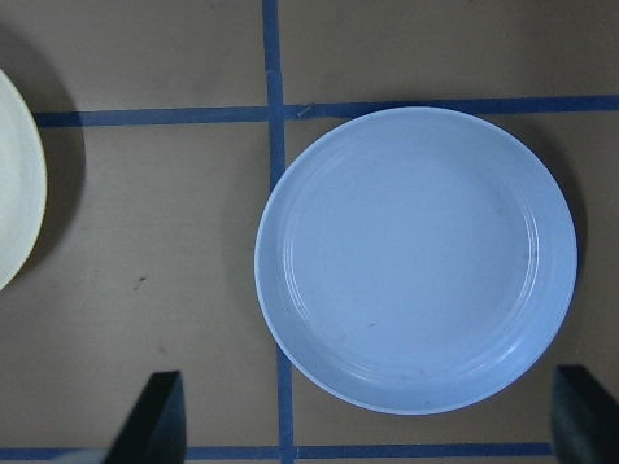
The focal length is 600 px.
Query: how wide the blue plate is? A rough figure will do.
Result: around 202 millimeters
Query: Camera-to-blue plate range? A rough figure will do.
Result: around 397 millimeters
